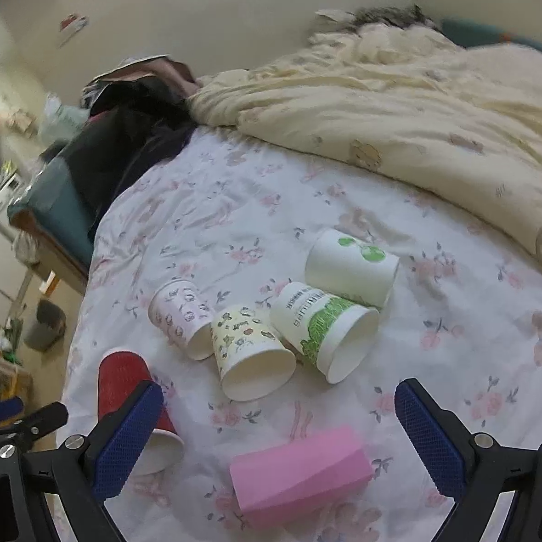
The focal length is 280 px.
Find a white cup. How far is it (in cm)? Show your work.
Location: (344, 266)
Endpoints: (310, 252), (392, 285)
Size in pixels = √((392 − 310)² + (285 − 252)²) = 88 px
Actual size ≈ 8.2 cm
Depth = focal length × actual size / size in pixels = 280 × 8.2 / 88 = 26.1 cm
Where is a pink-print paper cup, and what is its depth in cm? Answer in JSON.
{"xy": [176, 312], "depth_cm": 27.3}
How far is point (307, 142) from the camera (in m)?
0.422
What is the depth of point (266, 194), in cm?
42.7
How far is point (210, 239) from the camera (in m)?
0.406
